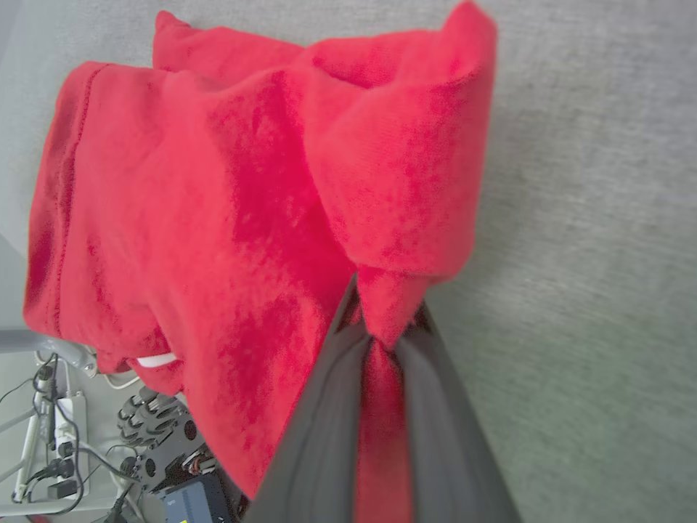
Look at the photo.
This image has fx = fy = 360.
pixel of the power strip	(62, 427)
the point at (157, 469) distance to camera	516 millimeters.
